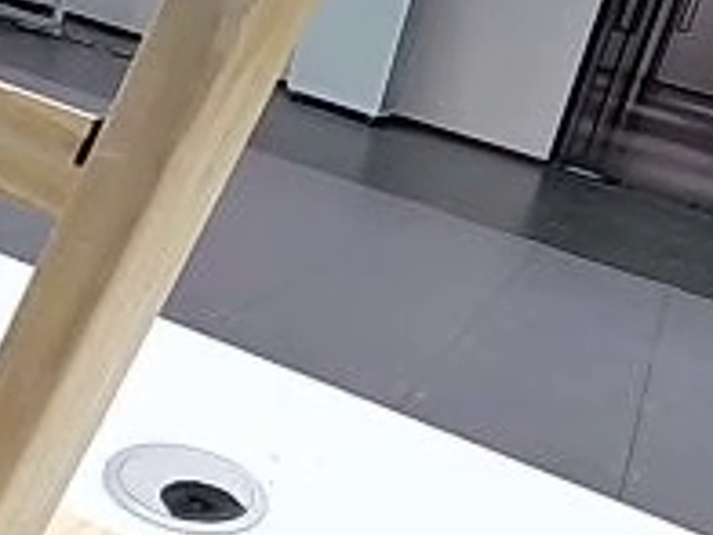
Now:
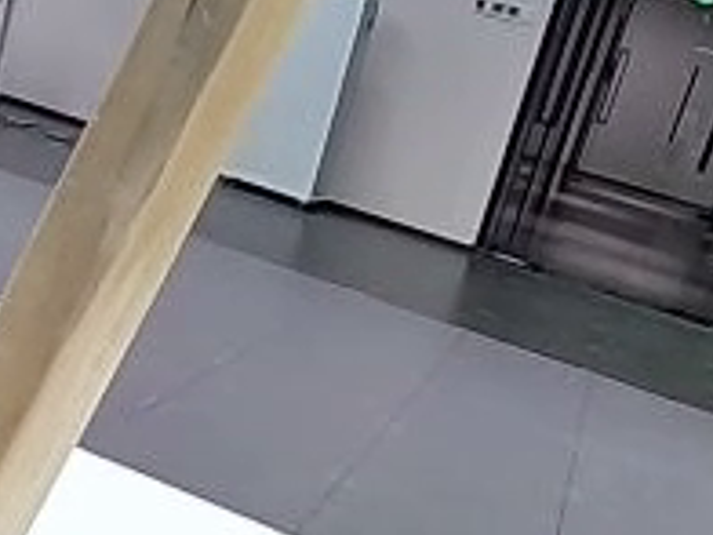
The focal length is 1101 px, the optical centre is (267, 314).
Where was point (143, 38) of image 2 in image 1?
out of view
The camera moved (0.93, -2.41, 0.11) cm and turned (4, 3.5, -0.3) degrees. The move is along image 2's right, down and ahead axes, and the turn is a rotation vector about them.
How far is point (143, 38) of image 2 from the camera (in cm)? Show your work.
In image 1: out of view, so can't triangulate
Depth by eye ≈ 21.2 cm
